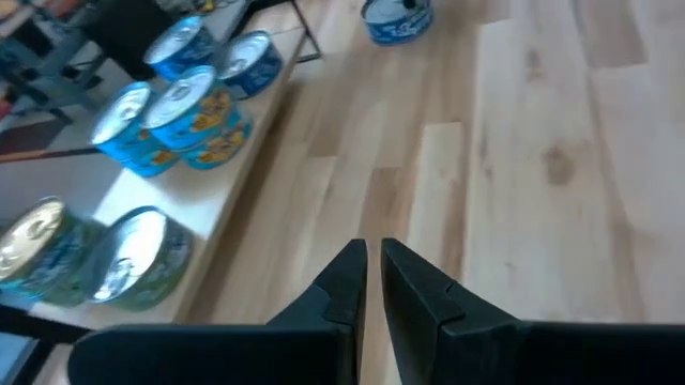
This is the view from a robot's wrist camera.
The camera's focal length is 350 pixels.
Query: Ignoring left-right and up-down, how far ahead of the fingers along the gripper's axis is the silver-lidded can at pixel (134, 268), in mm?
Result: approximately 134 mm
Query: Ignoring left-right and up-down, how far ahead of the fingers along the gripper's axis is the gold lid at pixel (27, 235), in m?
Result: approximately 0.170 m
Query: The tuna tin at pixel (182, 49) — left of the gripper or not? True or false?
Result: true
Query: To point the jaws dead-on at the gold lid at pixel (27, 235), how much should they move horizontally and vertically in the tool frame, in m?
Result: 0.286 m left, 0.079 m down
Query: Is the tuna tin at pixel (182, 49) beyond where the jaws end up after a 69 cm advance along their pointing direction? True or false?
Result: false
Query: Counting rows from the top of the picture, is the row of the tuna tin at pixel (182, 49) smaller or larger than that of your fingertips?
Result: smaller
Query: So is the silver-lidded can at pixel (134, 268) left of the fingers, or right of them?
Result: left
